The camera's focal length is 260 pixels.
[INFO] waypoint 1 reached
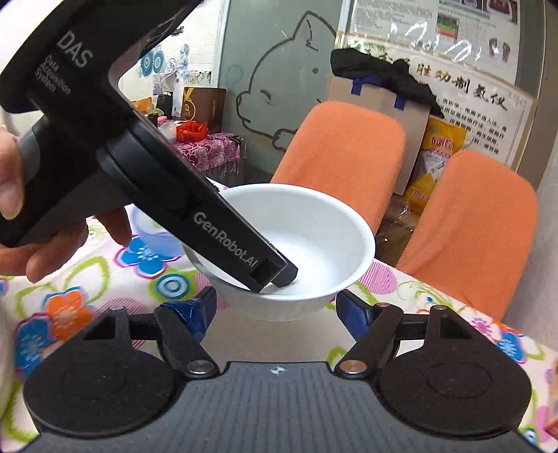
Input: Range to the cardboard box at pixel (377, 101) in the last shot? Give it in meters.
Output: 0.85 m
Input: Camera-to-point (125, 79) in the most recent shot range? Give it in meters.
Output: 2.05 m
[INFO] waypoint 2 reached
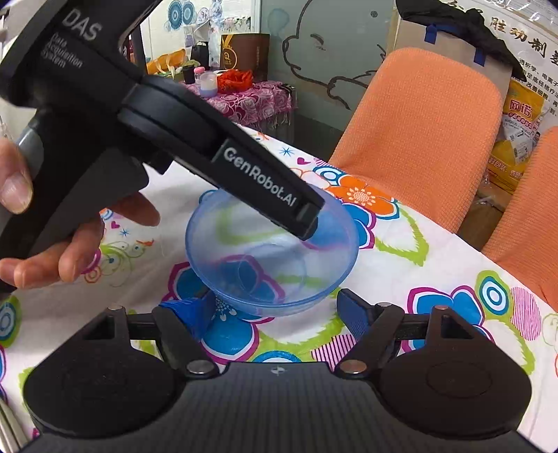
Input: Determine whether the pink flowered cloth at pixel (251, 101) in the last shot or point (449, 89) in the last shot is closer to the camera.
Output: point (449, 89) in the last shot
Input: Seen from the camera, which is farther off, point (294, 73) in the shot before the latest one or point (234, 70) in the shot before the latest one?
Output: point (234, 70) in the shot before the latest one
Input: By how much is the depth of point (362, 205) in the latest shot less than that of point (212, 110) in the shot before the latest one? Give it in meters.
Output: 1.22 m
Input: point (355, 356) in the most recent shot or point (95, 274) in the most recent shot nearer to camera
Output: point (355, 356) in the most recent shot
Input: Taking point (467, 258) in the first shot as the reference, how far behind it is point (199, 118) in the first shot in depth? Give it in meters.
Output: 0.87 m
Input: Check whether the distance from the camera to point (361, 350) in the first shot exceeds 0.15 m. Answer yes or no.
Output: no
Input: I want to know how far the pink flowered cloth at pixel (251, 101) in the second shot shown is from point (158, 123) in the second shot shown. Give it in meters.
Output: 1.17 m
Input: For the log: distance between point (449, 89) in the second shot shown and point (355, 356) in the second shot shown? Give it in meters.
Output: 0.63 m
